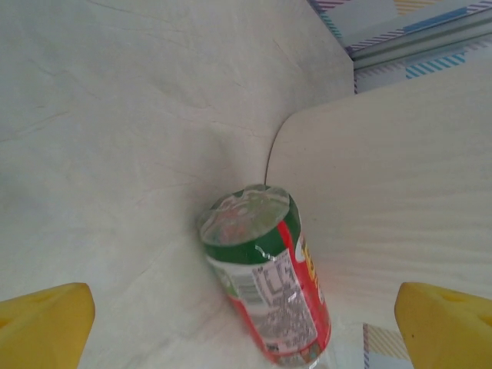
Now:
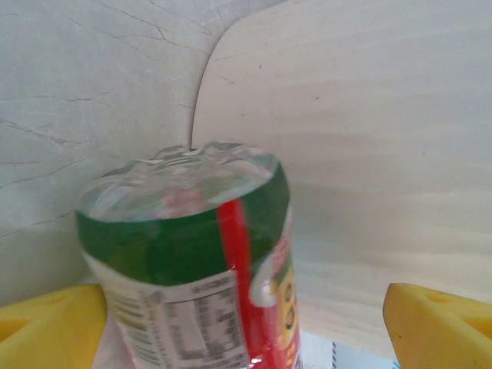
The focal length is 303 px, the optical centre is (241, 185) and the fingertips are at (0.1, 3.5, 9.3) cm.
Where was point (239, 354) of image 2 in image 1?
[296, 285]
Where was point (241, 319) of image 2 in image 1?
[294, 269]
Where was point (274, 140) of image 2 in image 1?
[312, 187]
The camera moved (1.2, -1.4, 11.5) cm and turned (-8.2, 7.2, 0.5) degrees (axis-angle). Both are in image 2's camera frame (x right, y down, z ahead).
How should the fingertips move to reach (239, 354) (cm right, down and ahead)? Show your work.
Same point in image 1: (296, 285)
Lens distortion: small
Without the rotation = (296, 285) rotated by (8.2, -7.2, -0.5) degrees = (257, 237)
Shift in y = 237 - 354 = -117 px
Pixels from centre = 237 - 185 = 52 px
Depth = (focal length * move down - pixels from centre * move ahead) / shift = (303 * (-1.4) - 52 * 11.5) / (-117) = (-424.2 - 598) / (-117) = -1022.2 / (-117) = 8.7 cm
Right of the camera = (x - centre x) * depth / focal length = (239 - 241) * 8.7 / 303 = -0.1 cm
Down from the camera = (y - centre y) * depth / focal length = (354 - 185) * 8.7 / 303 = 4.9 cm
From the fingertips = (right, down, depth) - fingertips = (-0.1, 4.9, 8.7) - (0.1, 3.5, 9.3) = (-0.2, 1.4, -0.6) cm
Would the fingertips close on that exact spot? maybe
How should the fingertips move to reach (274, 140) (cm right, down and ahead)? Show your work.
Same point in image 1: (312, 187)
Lens distortion: small
Without the rotation = (312, 187) rotated by (8.2, -7.2, -0.5) degrees = (273, 143)
Shift in y = 143 - 140 = 3 px, too small to triangulate
Depth ≈ 12.4 cm
Right of the camera = (x - centre x) * depth / focal length = (274 - 241) * 12.4 / 303 = 1.4 cm
Down from the camera = (y - centre y) * depth / focal length = (140 - 185) * 12.4 / 303 = -1.8 cm
From the fingertips = (right, down, depth) - fingertips = (1.4, -1.8, 12.4) - (0.1, 3.5, 9.3) = (1.3, -5.3, 3.1) cm
Would the fingertips close on that exact spot? no
